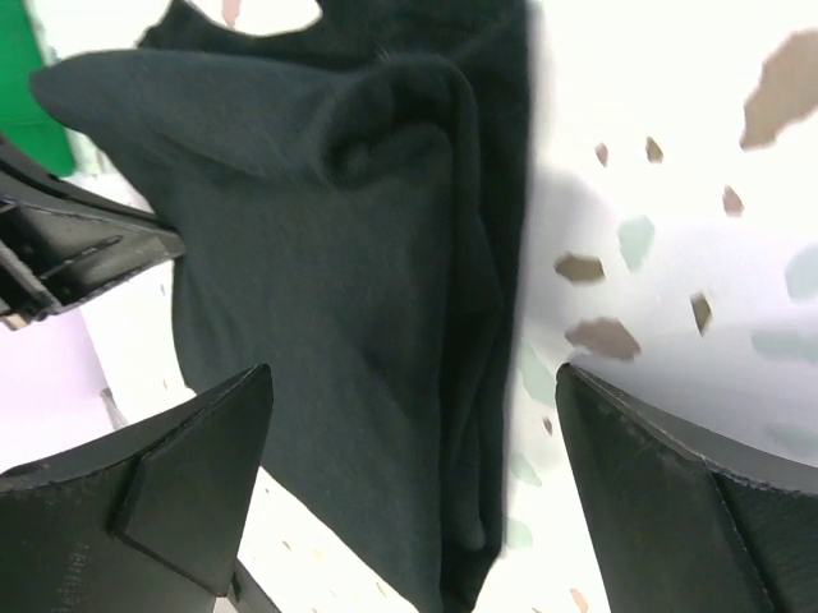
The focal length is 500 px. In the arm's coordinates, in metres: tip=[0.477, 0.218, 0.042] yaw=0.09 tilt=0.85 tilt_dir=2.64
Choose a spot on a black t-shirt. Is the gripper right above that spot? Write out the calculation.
Black t-shirt: at (279, 198)
Going straight down, the gripper lands at: (414, 374)
Gap right in the image ≈ -0.081 m
Gap up in the image ≈ 0.038 m
Image right, in the arm's axes = (cos(yaw), sin(yaw)) = (cos(0.09), sin(0.09)) = (0.996, 0.090)
Image up, in the arm's axes = (-sin(yaw), cos(yaw)) = (-0.090, 0.996)
Move = gap right × image right + gap up × image up = -0.081 × (0.996, 0.090) + 0.038 × (-0.090, 0.996) = (-0.084, 0.031) m
Goal = tip + move = (0.477, 0.218) + (-0.084, 0.031) = (0.393, 0.249) m
Distance to move = √((-0.084)² + 0.031²) = 0.090 m
Lined up (within 0.02 m)? 0.090 ≥ 0.02, so no
